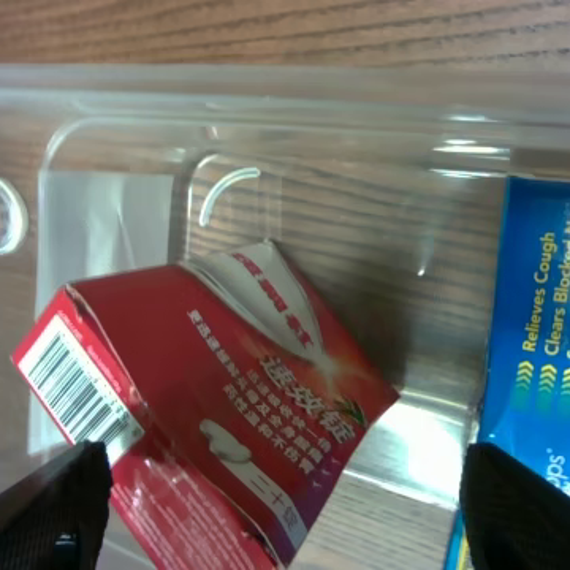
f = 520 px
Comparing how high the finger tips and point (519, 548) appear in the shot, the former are higher.
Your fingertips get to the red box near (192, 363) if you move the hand 1.9 cm left, 0.6 cm up and 2.6 cm forward.
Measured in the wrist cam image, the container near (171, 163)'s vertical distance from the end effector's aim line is 3.0 cm up.
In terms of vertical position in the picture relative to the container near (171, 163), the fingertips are further down.
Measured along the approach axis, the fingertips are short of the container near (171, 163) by 12.8 cm.
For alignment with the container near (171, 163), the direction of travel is left.
